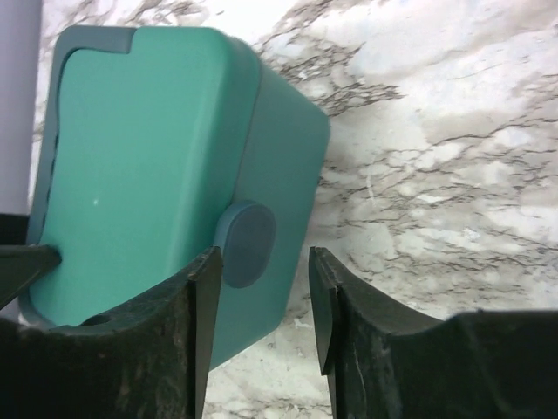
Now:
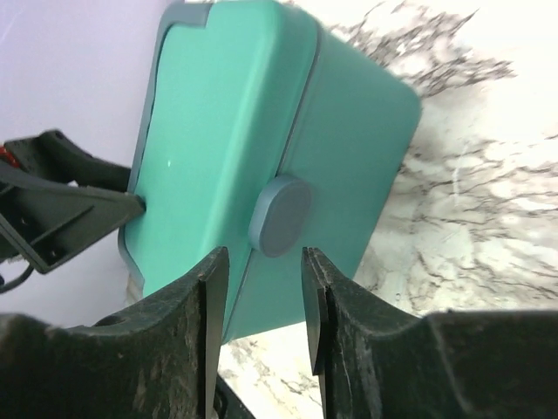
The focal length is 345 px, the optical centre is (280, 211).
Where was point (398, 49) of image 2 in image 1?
[299, 75]
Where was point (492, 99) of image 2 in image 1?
[387, 116]
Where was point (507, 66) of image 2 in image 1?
[395, 89]
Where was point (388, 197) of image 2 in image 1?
[312, 208]
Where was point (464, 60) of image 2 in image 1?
[359, 85]
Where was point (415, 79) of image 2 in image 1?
[320, 101]
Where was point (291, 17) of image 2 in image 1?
[235, 46]
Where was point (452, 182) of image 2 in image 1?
[366, 187]
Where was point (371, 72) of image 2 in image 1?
[293, 96]
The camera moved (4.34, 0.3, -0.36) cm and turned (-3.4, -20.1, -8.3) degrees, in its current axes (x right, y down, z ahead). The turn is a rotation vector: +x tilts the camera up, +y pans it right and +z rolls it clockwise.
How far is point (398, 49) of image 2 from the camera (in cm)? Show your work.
In image 1: (299, 75)
Lens distortion: small
Corrected for the turn = (299, 75) rotated by (3.4, 20.1, 8.3) degrees = (455, 50)
Parallax in x = 455 − 398 = 57 px
Pixels from centre = 455 − 280 = 175 px
Depth = (focal length × move right − pixels from centre × move ahead) / parallax = (345 × 4.34 − 175 × (-0.36)) / 57 = (1497.3 − (-63)) / 57 = 1560.3 / 57 = 27.4 cm
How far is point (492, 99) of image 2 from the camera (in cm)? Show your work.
In image 1: (387, 116)
Lens distortion: small
Corrected for the turn = (387, 116) rotated by (3.4, 20.1, 8.3) degrees = (566, 101)
Parallax in x = 566 − 492 = 74 px
Pixels from centre = 566 − 280 = 286 px
Depth = (focal length × move right − pixels from centre × move ahead) / parallax = (345 × 4.34 − 286 × (-0.36)) / 74 = (1497.3 − (-102.96)) / 74 = 1600.26 / 74 = 21.6 cm
